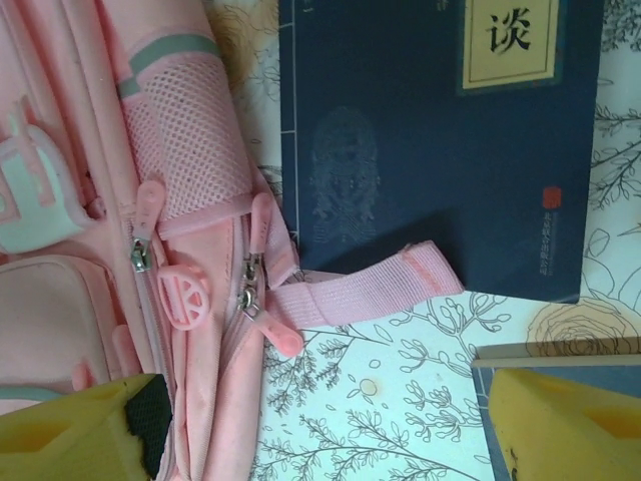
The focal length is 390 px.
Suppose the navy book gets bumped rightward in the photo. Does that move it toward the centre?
no
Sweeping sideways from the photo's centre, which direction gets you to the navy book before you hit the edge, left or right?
right
